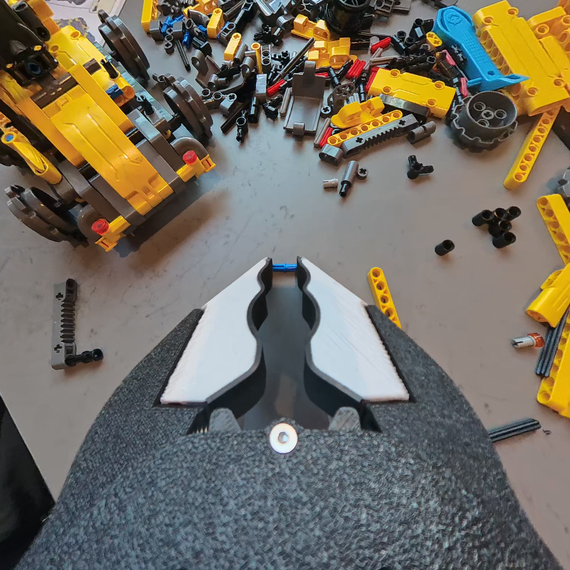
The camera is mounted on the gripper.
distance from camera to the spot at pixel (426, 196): 15.9 cm.
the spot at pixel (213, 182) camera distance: 17.2 cm.
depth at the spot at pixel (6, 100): 12.6 cm.
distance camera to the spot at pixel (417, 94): 16.8 cm.
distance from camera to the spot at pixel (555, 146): 16.1 cm.
